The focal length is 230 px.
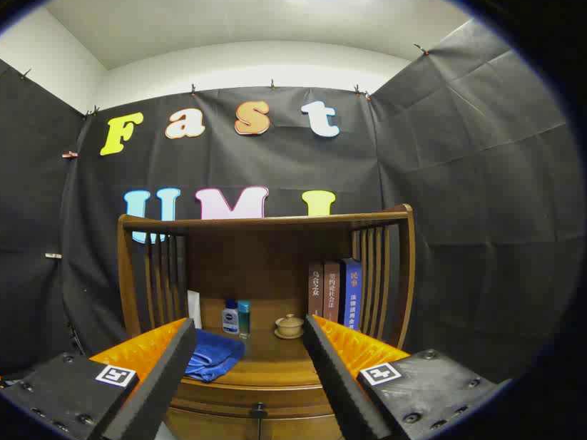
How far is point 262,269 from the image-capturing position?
0.707 m

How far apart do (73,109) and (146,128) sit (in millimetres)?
645

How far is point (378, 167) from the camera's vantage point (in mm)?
1233

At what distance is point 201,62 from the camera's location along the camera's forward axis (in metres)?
1.301

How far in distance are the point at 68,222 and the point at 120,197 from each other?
14.53 inches

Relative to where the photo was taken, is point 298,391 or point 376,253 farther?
point 376,253

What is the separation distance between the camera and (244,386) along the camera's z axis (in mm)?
337

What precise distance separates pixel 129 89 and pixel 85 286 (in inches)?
64.73

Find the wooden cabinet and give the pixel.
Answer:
(253,434)

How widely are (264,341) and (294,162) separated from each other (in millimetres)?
945

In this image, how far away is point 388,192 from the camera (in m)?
1.199

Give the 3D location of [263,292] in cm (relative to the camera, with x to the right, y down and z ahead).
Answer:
(-8.7, 26.1, 69.4)

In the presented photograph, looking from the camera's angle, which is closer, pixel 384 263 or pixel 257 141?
pixel 384 263

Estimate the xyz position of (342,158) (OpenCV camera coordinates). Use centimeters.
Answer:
(27.1, -37.5, 120.7)

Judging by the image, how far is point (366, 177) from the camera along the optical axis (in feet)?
3.958

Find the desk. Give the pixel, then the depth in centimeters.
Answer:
(274, 366), 43.0 centimeters

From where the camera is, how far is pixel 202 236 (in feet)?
2.346

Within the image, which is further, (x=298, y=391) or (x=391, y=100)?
(x=391, y=100)

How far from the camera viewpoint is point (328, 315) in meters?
0.536
